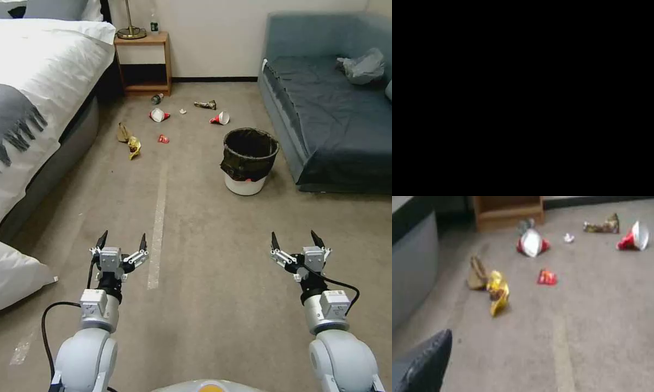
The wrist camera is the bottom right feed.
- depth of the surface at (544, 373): 0.67 meters.
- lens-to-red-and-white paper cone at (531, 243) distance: 1.31 meters.
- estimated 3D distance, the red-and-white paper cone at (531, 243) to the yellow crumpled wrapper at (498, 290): 0.37 meters.
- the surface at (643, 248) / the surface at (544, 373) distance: 0.78 meters.
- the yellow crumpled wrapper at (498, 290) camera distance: 0.99 meters.
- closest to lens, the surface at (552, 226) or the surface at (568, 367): The surface at (568, 367).
